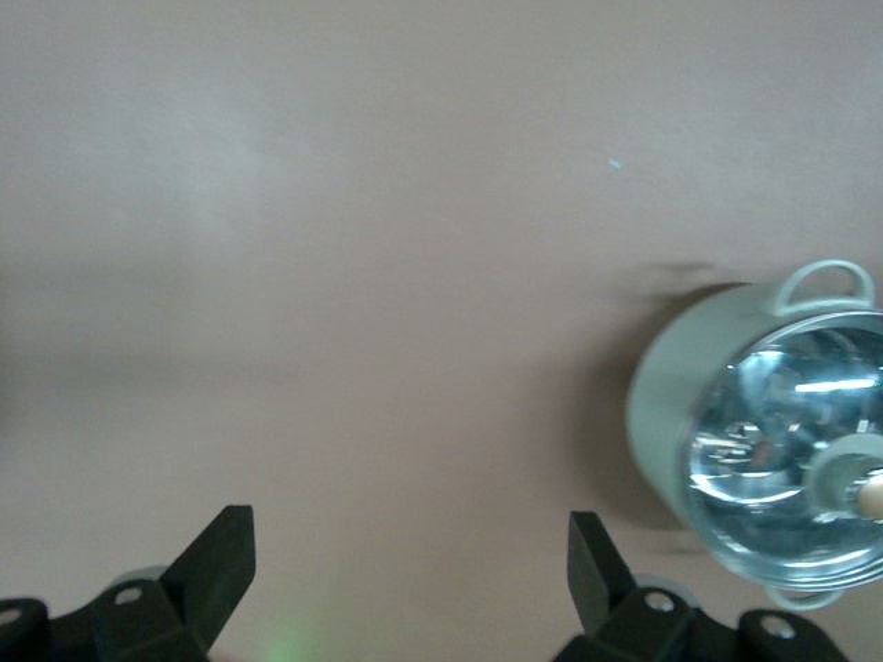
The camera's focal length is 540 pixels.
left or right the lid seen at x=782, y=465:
right
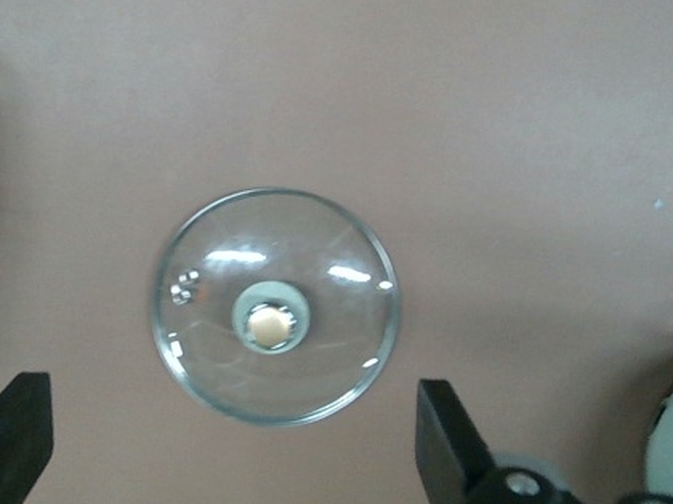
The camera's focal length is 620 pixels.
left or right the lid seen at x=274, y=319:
right
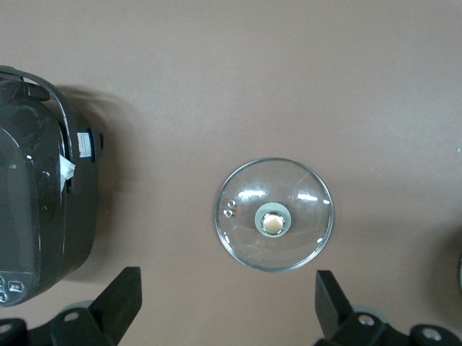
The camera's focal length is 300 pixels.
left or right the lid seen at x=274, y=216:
right
